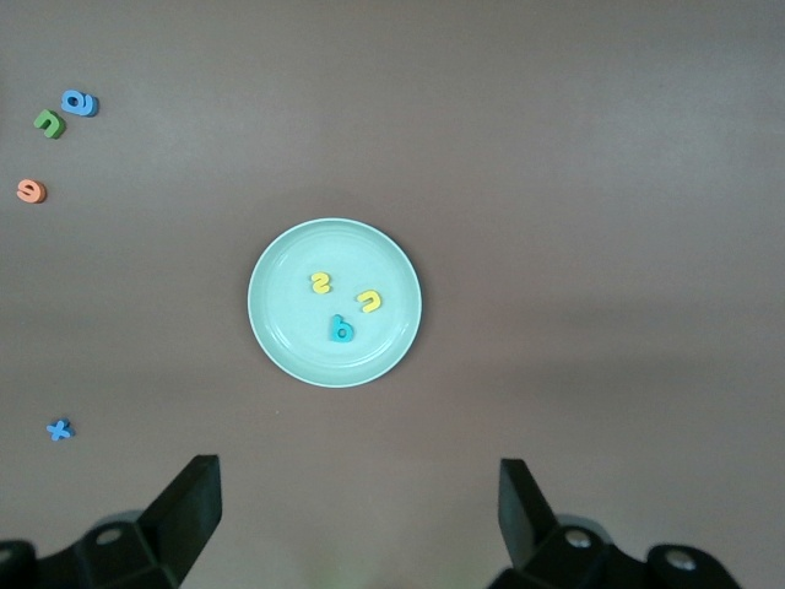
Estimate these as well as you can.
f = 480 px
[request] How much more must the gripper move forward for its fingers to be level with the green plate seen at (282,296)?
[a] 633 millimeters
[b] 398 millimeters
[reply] [b]
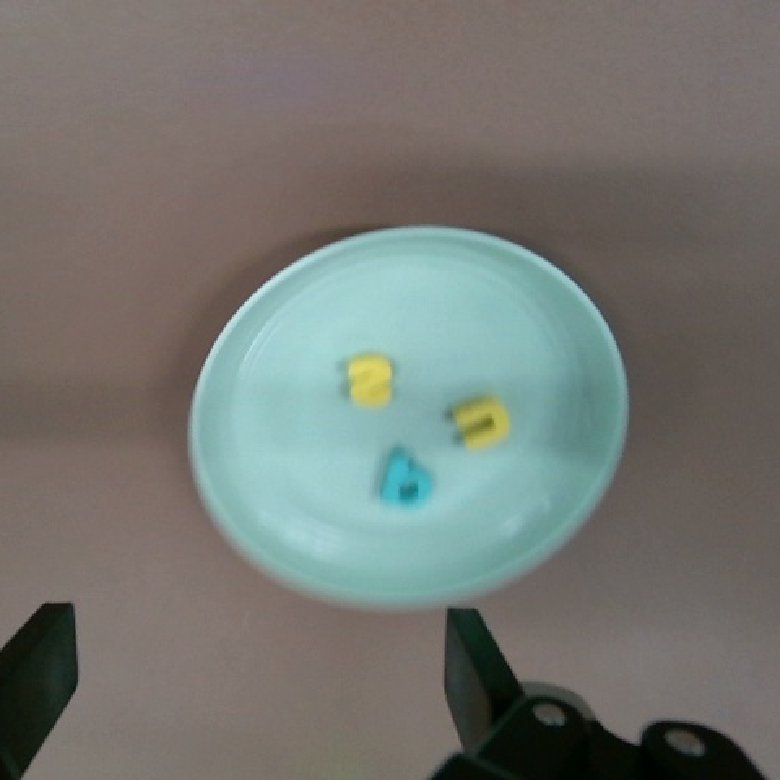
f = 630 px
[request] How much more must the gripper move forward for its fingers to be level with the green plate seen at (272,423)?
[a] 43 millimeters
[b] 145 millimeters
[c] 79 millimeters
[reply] [b]
